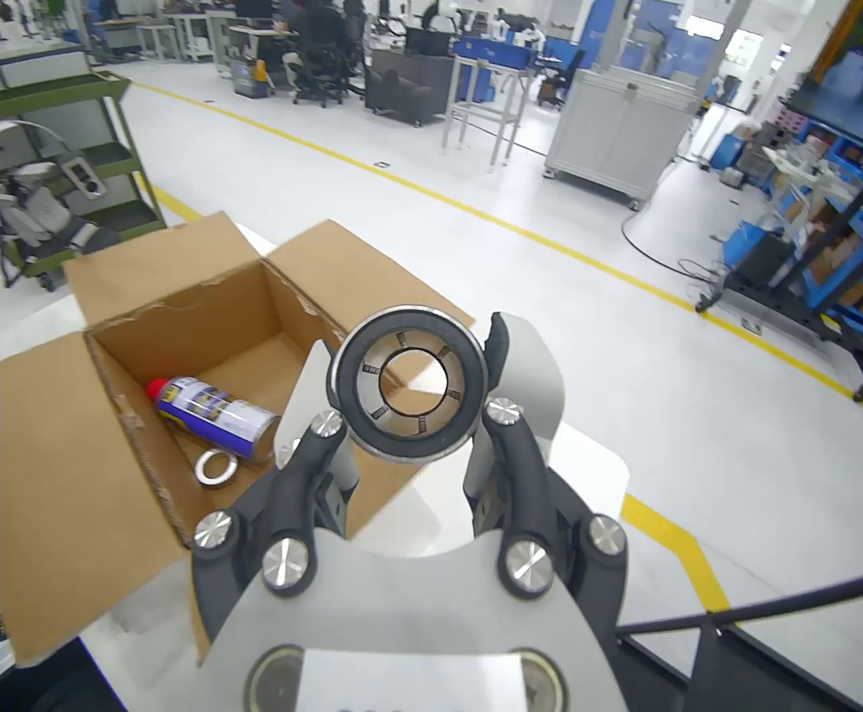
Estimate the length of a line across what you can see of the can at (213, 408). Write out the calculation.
Actual size: about 6.1 cm
Endpoints: (201, 437), (222, 391)
Size in the image = sqrt((222 - 201)^2 + (437 - 391)^2) = 51 px
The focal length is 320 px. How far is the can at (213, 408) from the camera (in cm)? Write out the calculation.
Depth = focal length * actual size / size in the image = 320 * 6.1 / 51 = 38.3 cm
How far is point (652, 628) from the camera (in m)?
0.651
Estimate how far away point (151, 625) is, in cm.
32.2
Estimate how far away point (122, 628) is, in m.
0.316
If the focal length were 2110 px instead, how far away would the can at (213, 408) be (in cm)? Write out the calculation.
Depth = focal length * actual size / size in the image = 2110 * 6.1 / 51 = 252.4 cm
